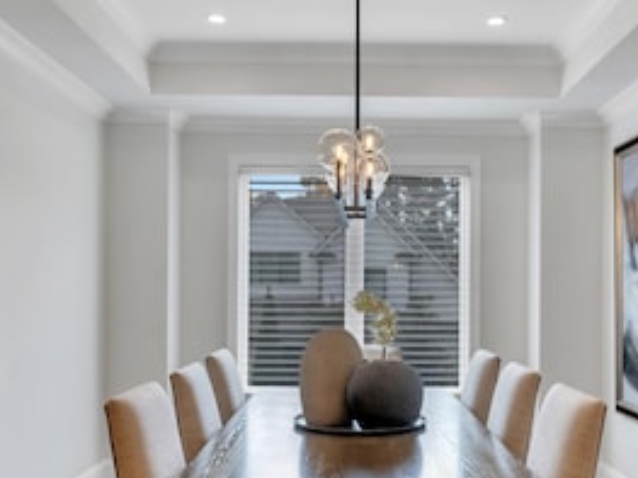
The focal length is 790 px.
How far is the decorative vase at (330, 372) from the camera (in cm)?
285.4
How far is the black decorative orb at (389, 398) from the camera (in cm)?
279.1
